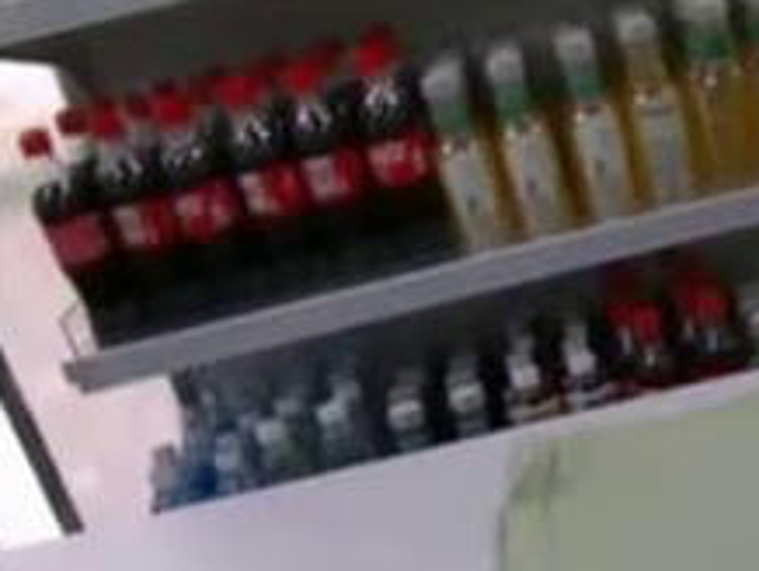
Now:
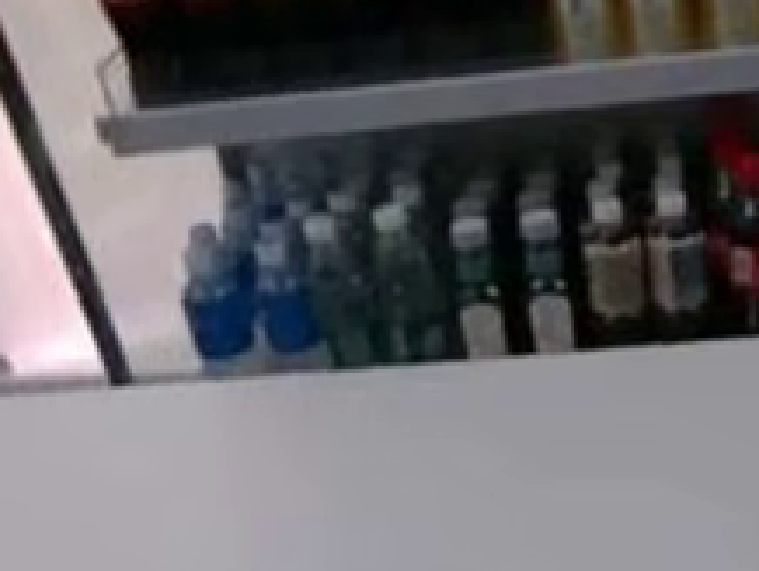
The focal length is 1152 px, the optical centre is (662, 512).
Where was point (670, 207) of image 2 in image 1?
[580, 365]
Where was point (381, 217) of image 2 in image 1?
[324, 413]
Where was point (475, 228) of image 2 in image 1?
[410, 409]
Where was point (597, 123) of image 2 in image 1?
[507, 304]
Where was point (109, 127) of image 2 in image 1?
[75, 369]
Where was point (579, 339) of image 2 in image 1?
hidden
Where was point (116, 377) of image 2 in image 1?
out of view
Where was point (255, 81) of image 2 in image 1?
[201, 310]
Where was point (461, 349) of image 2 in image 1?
hidden
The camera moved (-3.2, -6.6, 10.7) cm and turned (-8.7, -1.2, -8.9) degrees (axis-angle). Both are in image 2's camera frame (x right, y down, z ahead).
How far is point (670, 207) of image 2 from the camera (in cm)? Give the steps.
In image 1: (580, 365)
Lens distortion: small
Without the rotation = (580, 365) rotated by (8.7, 1.2, 8.9) degrees = (640, 174)
Parallax in y = 174 − 207 = -33 px
Pixels from centre = 174 − 512 = -338 px
Depth = (focal length × move down − pixels from centre × move ahead) / parallax = (1152 × (-6.6) − (-338) × 10.7) / (-33) = (-7603.2 − (-3616.6)) / (-33) = -3986.6 / (-33) = 120.8 cm
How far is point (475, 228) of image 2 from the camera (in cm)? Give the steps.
In image 1: (410, 409)
Lens distortion: small
Without the rotation = (410, 409) rotated by (8.7, 1.2, 8.9) degrees = (462, 193)
Parallax in y = 193 − 228 = -35 px
Pixels from centre = 193 − 512 = -319 px
Depth = (focal length × move down − pixels from centre × move ahead) / parallax = (1152 × (-6.6) − (-319) × 10.7) / (-35) = (-7603.2 − (-3413.3)) / (-35) = -4189.9 / (-35) = 119.7 cm
